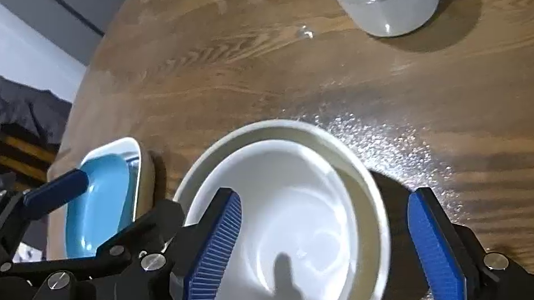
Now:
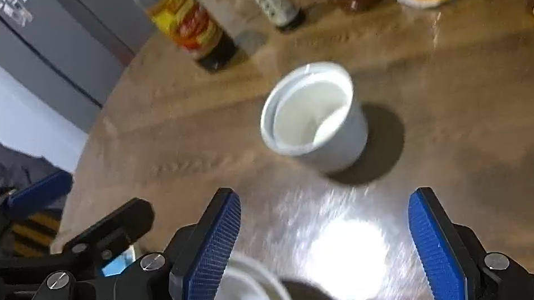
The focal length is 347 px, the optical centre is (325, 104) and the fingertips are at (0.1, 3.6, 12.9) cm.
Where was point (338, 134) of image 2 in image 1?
out of view
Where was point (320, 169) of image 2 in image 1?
[382, 32]
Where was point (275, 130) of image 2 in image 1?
out of view
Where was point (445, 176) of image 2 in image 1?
[524, 43]
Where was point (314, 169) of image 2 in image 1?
[374, 36]
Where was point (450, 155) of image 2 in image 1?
[533, 20]
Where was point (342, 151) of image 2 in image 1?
[414, 4]
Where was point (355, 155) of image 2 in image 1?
[426, 15]
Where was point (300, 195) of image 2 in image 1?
[355, 71]
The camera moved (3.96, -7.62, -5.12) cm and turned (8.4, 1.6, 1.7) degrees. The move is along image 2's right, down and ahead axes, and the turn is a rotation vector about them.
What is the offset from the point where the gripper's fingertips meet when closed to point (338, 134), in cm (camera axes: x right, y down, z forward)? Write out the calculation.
In image 1: out of view, so can't triangulate
Estimated depth ≈ 26.4 cm
Right of the camera = (x - centre x) · depth / focal length = (338 - 325) · 26.4 / 347 = 1.0 cm
Down from the camera = (y - centre y) · depth / focal length = (134 - 104) · 26.4 / 347 = 2.3 cm
From the fingertips = (right, down, depth) - fingertips = (1.0, 2.3, 26.4) - (0.1, 3.6, 12.9) = (0.9, -1.3, 13.5) cm
Between the fingers? no
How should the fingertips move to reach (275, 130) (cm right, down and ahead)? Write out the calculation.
In image 1: out of view, so can't triangulate
Estimated depth ≈ 30.2 cm
Right of the camera = (x - centre x) · depth / focal length = (275 - 325) · 30.2 / 347 = -4.4 cm
Down from the camera = (y - centre y) · depth / focal length = (130 - 104) · 30.2 / 347 = 2.3 cm
From the fingertips = (right, down, depth) - fingertips = (-4.4, 2.3, 30.2) - (0.1, 3.6, 12.9) = (-4.5, -1.3, 17.3) cm
Between the fingers? no
